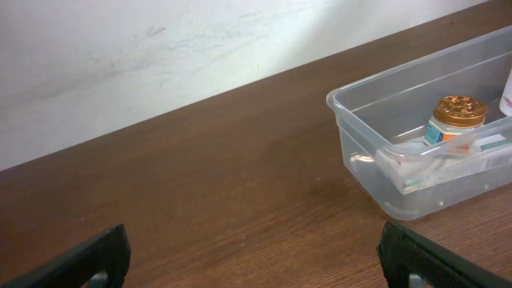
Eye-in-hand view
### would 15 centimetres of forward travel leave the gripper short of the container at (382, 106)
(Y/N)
Y

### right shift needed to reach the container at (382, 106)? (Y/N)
Y

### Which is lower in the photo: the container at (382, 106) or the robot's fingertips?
the robot's fingertips

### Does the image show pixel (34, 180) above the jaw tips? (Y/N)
Y

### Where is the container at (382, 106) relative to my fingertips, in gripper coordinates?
right 15.4 centimetres, then down 2.5 centimetres, then forward 23.2 centimetres

